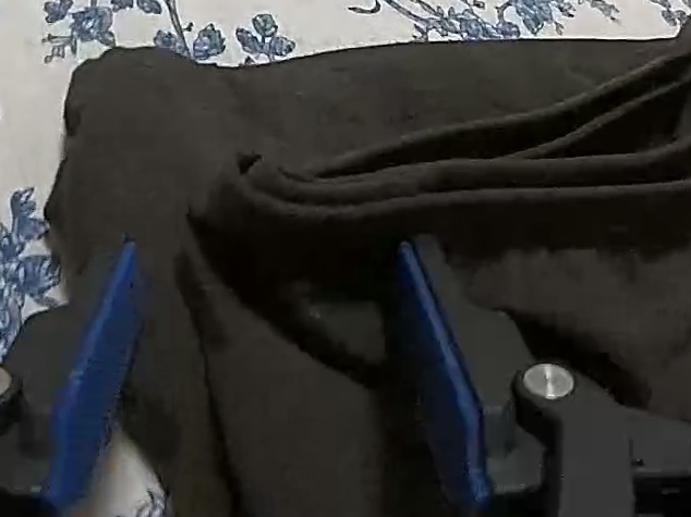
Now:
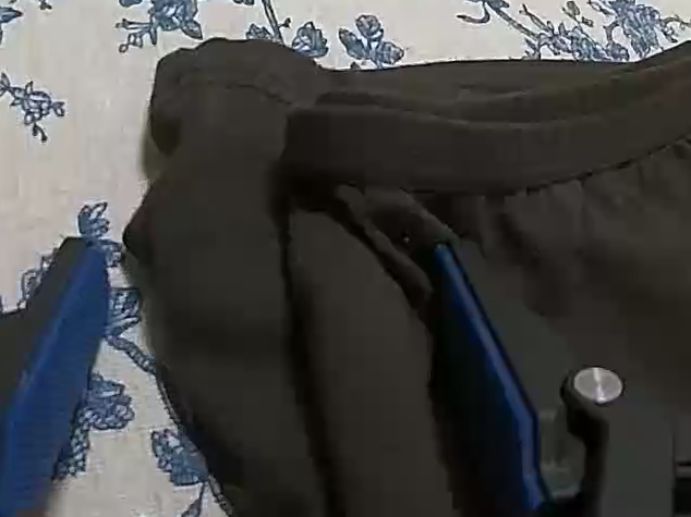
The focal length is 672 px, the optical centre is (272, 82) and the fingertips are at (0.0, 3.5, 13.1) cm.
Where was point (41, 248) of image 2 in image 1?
out of view
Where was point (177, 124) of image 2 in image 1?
[85, 119]
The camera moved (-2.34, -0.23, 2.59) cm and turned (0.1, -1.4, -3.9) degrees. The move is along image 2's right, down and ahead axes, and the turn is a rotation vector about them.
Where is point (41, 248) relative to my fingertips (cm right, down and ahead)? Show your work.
In image 1: out of view, so can't triangulate
Depth by eye ≈ 12.6 cm
Right of the camera ≈ -4.6 cm
Down from the camera ≈ 3.3 cm
Offset = (right, down, depth) − fingertips = (-4.6, 3.3, 12.6) − (0.0, 3.5, 13.1) = (-4.6, -0.2, -0.5) cm
Would closing now pinch that exact spot? maybe
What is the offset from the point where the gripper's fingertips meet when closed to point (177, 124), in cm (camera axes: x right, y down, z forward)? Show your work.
In image 1: (85, 119)
Lens distortion: small
Corrected for the turn = (85, 119) rotated by (-0.1, 1.4, 3.9) degrees = (100, 108)
Shift in x = 100 − 177 = -77 px
Pixels from centre = 100 − 272 = -172 px
Depth = (focal length × move right − pixels from centre × move ahead) / shift = (672 × (-2.34) − (-172) × 2.59) / (-77) = (-1572.48 − (-445.48)) / (-77) = -1127 / (-77) = 14.6 cm
Right of the camera = (x − centre x) × depth / focal length = (177 − 272) × 14.6 / 672 = -2.1 cm
Down from the camera = (y − centre y) × depth / focal length = (124 − 82) × 14.6 / 672 = 0.9 cm
Offset = (right, down, depth) − fingertips = (-2.1, 0.9, 14.6) − (0.0, 3.5, 13.1) = (-2.1, -2.6, 1.5) cm
Would closing now pinch that exact spot? no
